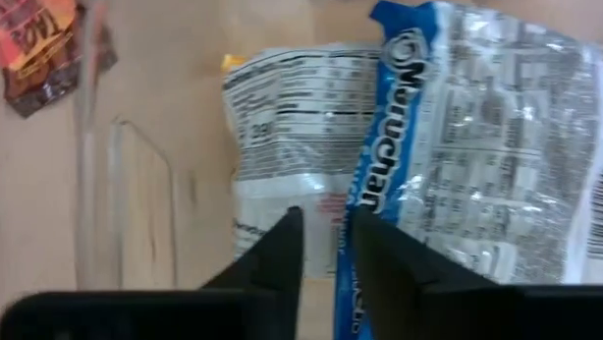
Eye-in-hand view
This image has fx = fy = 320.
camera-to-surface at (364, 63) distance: 12.2 centimeters
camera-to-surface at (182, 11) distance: 20.2 centimeters
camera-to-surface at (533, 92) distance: 10.1 centimeters
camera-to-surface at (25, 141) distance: 21.4 centimeters
